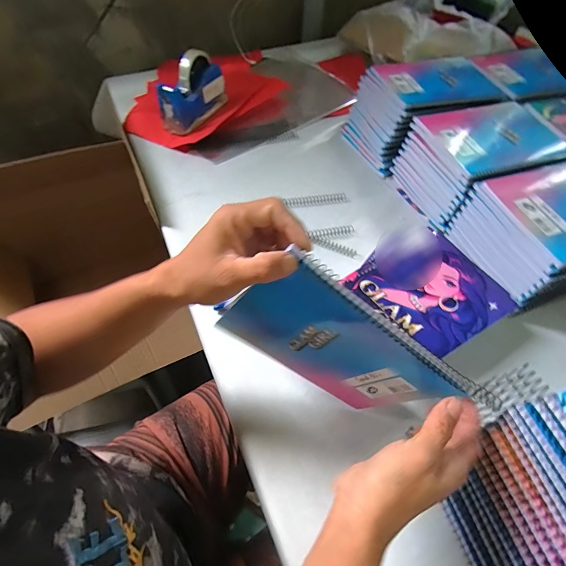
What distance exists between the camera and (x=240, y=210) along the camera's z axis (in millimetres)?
246

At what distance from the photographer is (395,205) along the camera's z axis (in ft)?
1.963

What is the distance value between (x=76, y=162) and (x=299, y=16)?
78.2 cm

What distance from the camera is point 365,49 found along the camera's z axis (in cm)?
81.7

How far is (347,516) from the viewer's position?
0.231m

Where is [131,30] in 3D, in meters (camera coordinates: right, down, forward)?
(-0.355, -0.592, 0.787)

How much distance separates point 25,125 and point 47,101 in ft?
0.352

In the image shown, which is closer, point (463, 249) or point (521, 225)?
point (521, 225)

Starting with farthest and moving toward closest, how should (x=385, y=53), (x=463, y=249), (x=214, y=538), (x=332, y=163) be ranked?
(x=385, y=53) > (x=332, y=163) > (x=463, y=249) > (x=214, y=538)

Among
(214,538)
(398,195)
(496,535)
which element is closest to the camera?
(496,535)

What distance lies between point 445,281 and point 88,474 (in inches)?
17.20

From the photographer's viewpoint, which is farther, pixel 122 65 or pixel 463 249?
pixel 122 65

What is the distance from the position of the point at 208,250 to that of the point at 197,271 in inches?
0.71

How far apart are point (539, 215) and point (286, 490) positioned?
1.474ft

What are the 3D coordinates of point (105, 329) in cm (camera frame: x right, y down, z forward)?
(-15.1, 4.0, 28.5)

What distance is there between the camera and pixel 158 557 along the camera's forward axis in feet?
0.862

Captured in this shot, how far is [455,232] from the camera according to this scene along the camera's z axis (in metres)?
0.529

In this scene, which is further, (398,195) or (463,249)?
(398,195)

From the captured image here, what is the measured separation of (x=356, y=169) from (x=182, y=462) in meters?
0.584

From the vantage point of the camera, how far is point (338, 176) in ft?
2.178

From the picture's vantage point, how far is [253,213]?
246 mm

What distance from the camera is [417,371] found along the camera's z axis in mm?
290

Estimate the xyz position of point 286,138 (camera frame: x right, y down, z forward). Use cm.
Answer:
(0.7, -29.7, 69.0)
